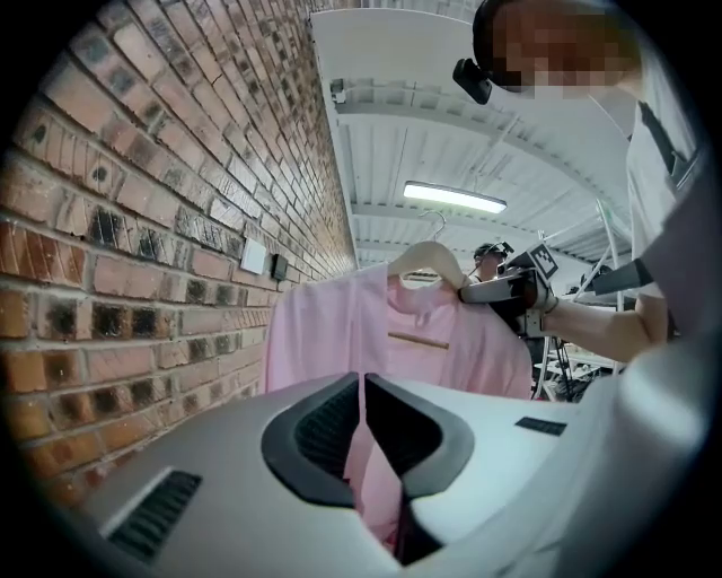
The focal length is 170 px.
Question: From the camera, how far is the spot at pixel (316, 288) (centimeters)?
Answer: I'd say 24 centimeters.

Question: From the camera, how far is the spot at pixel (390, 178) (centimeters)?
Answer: I'd say 201 centimeters.

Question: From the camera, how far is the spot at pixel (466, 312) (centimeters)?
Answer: I'd say 24 centimeters.

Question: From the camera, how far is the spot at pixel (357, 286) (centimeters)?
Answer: I'd say 24 centimeters.

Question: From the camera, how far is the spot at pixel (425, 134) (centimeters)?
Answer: I'd say 128 centimeters.

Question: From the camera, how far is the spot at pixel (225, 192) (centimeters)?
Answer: I'd say 31 centimeters.

